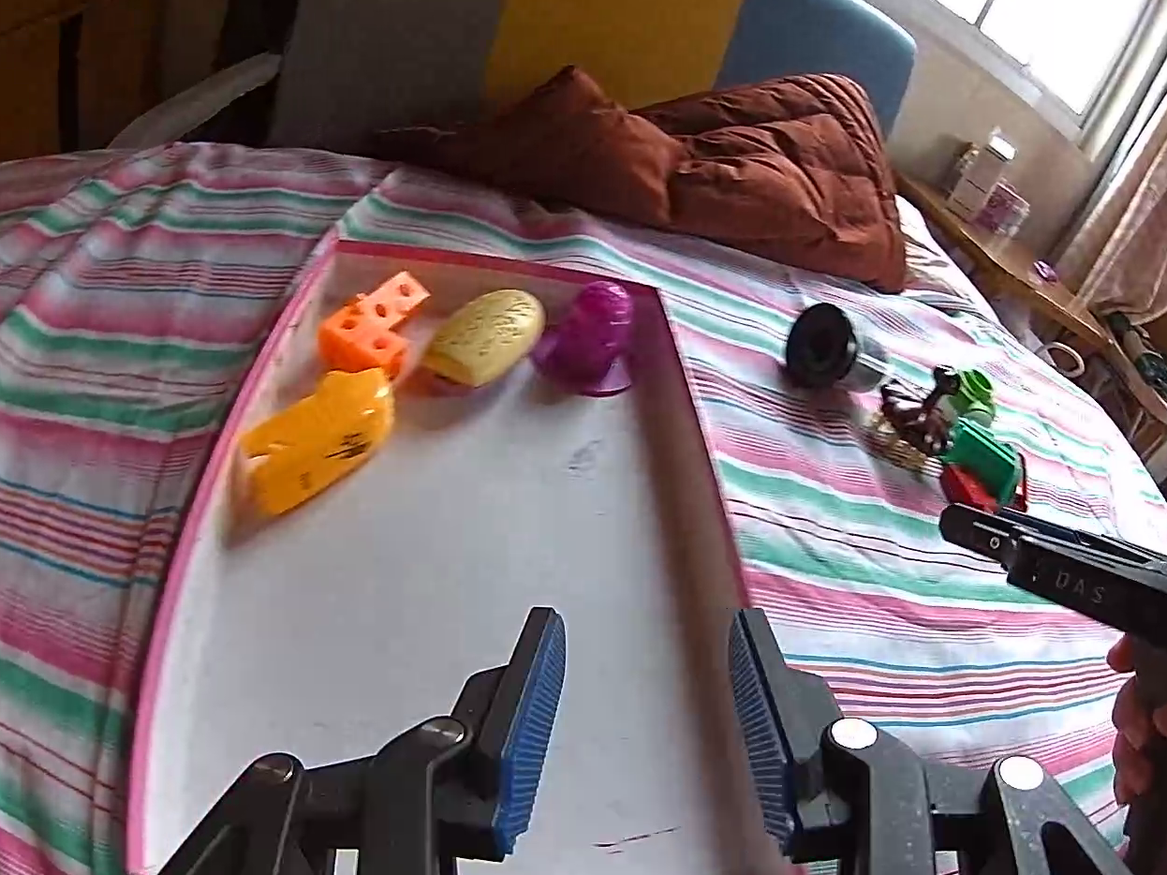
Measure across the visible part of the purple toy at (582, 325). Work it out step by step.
True size ~ 5.2 cm
Edge pixels: (580, 392), (584, 287)
Size in pixels = sqrt((584 - 580)**2 + (392 - 287)**2) = 105 px
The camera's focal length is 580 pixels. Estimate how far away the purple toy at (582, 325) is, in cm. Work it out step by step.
Distance from the camera = focal length * true size / size in pixels = 580 * 5.2 / 105 = 28.7 cm
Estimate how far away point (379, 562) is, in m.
0.187
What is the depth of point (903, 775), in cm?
6.5
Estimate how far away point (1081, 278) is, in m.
1.337
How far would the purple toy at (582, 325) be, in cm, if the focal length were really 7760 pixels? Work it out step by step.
Distance from the camera = focal length * true size / size in pixels = 7760 * 5.2 / 105 = 384.3 cm
